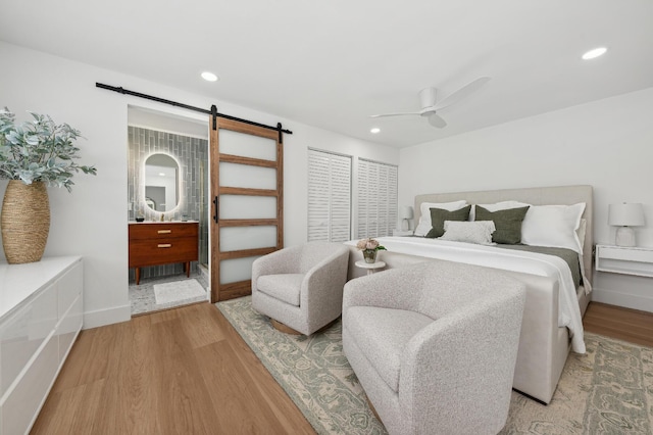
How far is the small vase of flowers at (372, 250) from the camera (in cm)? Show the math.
Opposite edges: (357, 243), (376, 260)
Real span: about 23.2 cm
Span in pixels = sqrt((376 - 357)^2 + (260 - 243)^2) = 25 px
Focal length: about 240 px
Distance = focal length * real span / span in pixels = 240 * 23.2 / 25 = 222.7 cm
